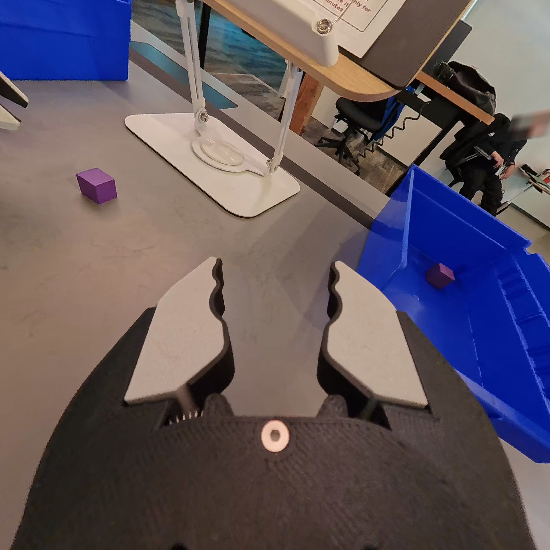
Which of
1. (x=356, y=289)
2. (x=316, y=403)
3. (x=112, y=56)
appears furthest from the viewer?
(x=112, y=56)

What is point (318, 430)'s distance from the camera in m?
0.051

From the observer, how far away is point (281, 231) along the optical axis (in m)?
0.299

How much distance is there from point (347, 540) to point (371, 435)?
0.058ft

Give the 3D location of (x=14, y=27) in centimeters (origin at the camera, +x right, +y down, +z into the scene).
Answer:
(-27.7, -26.3, 24.5)

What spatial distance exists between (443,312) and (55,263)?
1.428 ft

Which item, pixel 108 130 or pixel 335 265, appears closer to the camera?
pixel 335 265

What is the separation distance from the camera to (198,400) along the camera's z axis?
0.068 m

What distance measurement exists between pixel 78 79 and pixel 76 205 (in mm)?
260

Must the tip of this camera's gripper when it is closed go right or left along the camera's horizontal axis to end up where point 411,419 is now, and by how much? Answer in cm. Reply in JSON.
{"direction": "right", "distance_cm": 3.3}

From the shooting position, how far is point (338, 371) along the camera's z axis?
2.70 inches

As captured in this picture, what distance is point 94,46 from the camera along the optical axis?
0.312m

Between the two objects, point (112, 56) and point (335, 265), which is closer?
point (335, 265)

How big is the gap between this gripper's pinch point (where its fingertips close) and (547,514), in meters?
0.331

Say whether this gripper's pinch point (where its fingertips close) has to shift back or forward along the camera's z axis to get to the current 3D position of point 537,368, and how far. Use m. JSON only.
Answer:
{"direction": "forward", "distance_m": 0.091}

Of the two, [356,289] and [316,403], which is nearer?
[356,289]

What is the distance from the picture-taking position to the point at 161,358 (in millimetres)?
71

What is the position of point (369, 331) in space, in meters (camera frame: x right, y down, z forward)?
(0.033, 0.020, 0.081)

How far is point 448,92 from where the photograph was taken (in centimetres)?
111.3

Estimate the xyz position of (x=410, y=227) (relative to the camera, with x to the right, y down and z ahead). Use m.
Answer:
(0.234, -0.082, 0.399)

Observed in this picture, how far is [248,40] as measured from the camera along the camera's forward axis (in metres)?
4.866

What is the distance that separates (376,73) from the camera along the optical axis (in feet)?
0.631

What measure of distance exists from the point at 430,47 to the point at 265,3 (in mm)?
138

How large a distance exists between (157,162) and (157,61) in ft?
1.191

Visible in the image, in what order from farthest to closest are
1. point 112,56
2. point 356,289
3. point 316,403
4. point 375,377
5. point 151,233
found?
point 112,56 > point 151,233 > point 316,403 > point 356,289 > point 375,377

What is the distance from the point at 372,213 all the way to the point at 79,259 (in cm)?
43.7

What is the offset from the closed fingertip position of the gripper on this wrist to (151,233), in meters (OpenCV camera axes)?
(-0.119, -0.032, 0.076)
